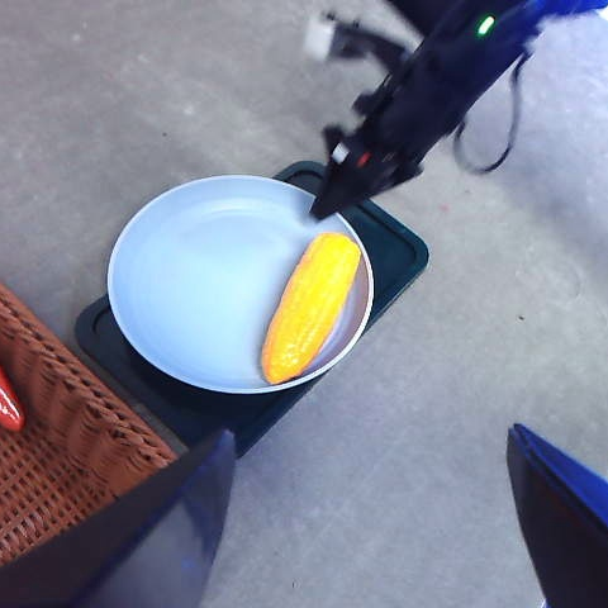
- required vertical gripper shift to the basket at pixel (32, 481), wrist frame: 0.167 m down
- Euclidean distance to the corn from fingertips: 0.332 m
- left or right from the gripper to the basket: left
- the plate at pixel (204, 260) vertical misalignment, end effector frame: 0.066 m down
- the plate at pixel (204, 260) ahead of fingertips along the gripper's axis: 0.370 m
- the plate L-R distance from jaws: 0.145 m left
